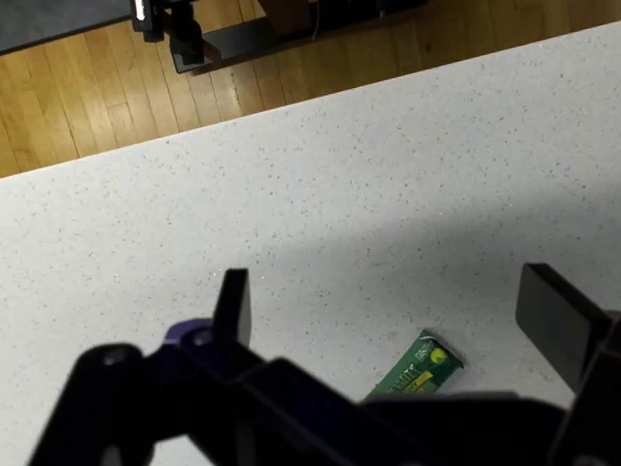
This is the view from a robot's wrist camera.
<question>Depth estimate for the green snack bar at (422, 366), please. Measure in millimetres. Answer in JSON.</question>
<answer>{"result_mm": 461}</answer>
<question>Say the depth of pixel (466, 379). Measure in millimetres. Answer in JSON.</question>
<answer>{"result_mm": 489}</answer>
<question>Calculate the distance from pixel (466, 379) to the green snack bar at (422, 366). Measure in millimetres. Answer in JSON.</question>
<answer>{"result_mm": 59}</answer>
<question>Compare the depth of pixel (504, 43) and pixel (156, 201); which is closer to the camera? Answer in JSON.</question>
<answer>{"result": "pixel (156, 201)"}</answer>
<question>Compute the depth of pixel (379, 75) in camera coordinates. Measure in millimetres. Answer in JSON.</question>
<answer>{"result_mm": 1255}</answer>
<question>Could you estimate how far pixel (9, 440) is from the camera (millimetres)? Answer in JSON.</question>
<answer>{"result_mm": 529}</answer>
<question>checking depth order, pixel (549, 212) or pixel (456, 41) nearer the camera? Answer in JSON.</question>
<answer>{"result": "pixel (549, 212)"}</answer>
